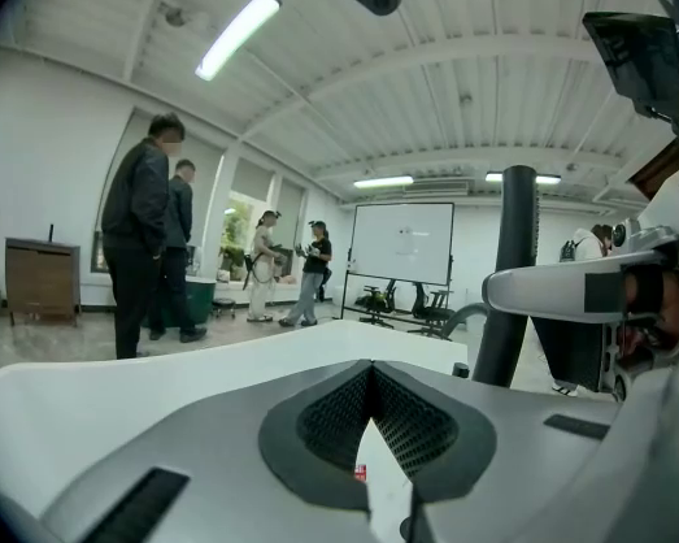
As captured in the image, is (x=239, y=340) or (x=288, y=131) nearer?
(x=239, y=340)

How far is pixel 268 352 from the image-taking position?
66.0cm

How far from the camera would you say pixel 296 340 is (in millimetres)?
798

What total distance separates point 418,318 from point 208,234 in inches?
127.97

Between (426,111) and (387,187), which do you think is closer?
(426,111)

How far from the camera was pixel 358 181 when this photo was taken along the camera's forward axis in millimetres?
3479

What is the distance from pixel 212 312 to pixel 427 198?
4171 mm

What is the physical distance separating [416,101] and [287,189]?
280.8 centimetres

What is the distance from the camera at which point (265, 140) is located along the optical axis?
282.6 cm

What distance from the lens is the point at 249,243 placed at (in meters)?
3.435

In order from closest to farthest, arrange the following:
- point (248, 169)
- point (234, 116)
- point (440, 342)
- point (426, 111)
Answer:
1. point (440, 342)
2. point (426, 111)
3. point (234, 116)
4. point (248, 169)

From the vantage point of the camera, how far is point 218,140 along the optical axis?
2451 mm

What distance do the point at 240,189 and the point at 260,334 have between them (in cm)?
234.4

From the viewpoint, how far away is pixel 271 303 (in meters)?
3.673

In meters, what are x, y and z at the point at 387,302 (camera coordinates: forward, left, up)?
(2.683, -0.668, -0.434)

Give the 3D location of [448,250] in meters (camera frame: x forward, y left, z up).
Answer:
(1.788, -1.098, 0.216)

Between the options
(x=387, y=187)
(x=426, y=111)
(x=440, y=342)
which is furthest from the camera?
(x=387, y=187)

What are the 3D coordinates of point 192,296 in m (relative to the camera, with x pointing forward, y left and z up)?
(1.990, 1.646, -0.288)

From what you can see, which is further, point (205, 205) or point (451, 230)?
point (205, 205)

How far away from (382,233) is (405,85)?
65.81 inches

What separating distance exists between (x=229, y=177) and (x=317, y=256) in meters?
1.917

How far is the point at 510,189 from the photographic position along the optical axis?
0.099 m

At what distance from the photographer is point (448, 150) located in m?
2.329
